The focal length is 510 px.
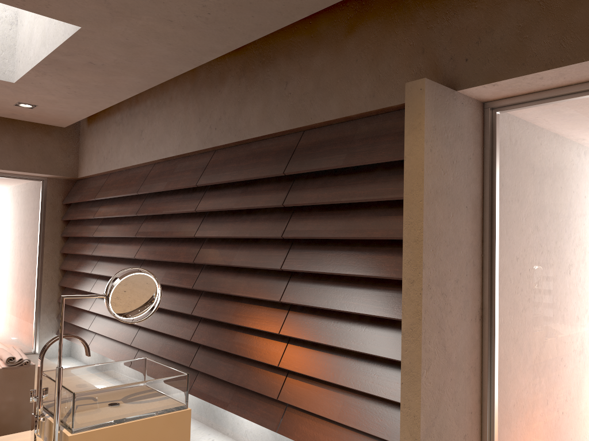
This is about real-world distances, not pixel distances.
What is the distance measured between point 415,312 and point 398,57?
1273 millimetres

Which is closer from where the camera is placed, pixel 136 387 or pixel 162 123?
pixel 136 387

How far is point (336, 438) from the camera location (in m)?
2.67

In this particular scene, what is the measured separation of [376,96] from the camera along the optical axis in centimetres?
264

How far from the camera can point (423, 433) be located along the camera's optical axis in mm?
2069

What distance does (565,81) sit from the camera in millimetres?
2135

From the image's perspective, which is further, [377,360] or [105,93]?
[105,93]

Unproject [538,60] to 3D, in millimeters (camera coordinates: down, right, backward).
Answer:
(-640, 973, -2037)

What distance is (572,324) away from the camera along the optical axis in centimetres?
215

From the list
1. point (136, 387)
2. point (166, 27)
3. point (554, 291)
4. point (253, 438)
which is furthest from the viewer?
point (253, 438)

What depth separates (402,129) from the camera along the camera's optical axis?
2522 mm

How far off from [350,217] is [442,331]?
797 mm

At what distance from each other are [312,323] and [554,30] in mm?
1825

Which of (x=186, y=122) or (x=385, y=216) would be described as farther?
(x=186, y=122)

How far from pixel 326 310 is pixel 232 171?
4.01ft

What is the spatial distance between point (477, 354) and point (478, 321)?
151mm

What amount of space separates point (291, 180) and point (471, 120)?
114 cm

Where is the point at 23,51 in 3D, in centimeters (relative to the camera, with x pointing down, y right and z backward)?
(-127, -204, -383)

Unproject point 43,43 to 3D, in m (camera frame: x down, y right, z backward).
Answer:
(-1.20, -1.70, -3.45)

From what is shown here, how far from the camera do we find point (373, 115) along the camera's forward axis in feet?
9.01

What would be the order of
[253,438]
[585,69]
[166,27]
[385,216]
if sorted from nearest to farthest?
1. [585,69]
2. [385,216]
3. [166,27]
4. [253,438]

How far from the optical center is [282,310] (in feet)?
10.1

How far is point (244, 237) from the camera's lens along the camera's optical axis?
10.8 ft
